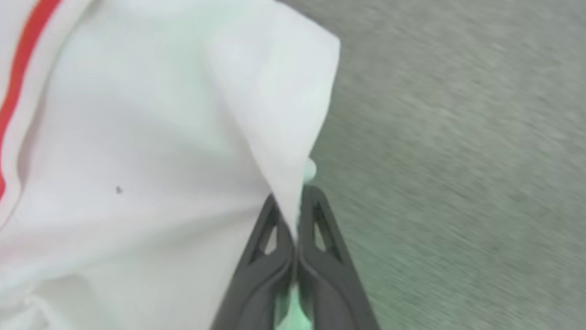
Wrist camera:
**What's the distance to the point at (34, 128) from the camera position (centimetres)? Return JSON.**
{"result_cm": 10}

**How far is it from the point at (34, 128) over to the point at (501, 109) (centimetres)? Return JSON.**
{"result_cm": 14}

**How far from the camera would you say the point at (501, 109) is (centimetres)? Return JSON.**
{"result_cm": 13}

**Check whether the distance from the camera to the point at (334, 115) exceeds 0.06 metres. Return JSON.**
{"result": true}

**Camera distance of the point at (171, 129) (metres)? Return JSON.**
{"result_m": 0.10}

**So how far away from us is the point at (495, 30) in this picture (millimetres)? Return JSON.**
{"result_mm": 133}

